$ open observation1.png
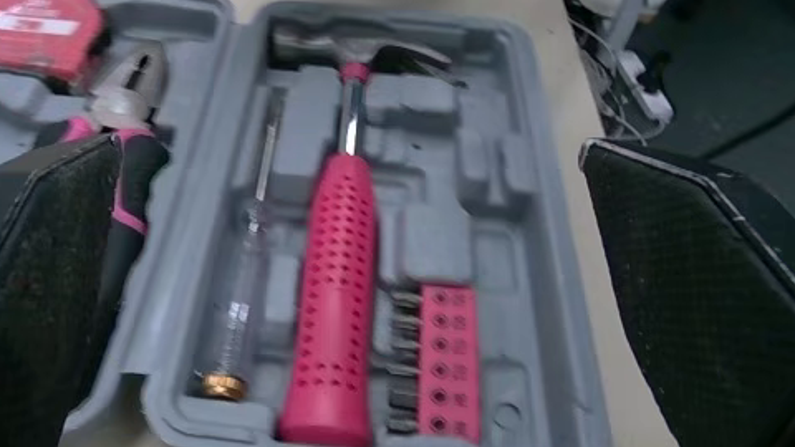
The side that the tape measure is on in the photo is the left.
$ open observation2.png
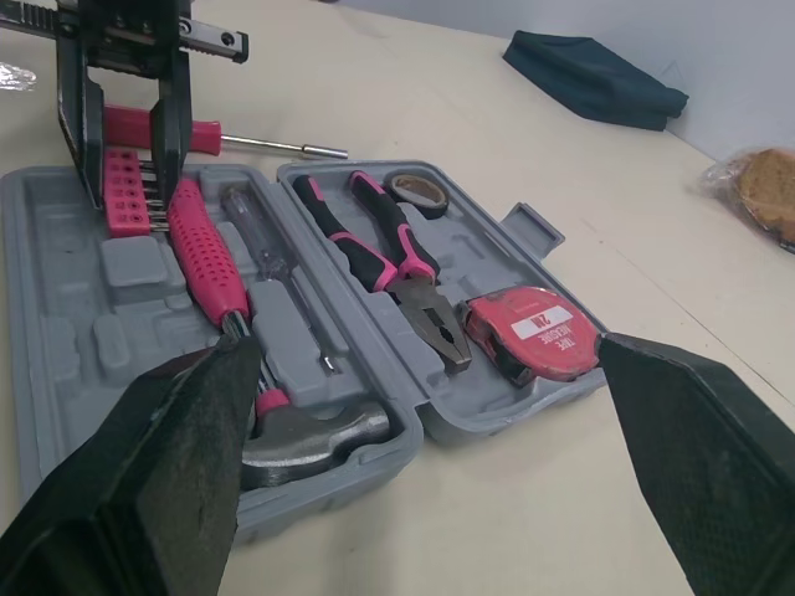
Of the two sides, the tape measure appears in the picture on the right.
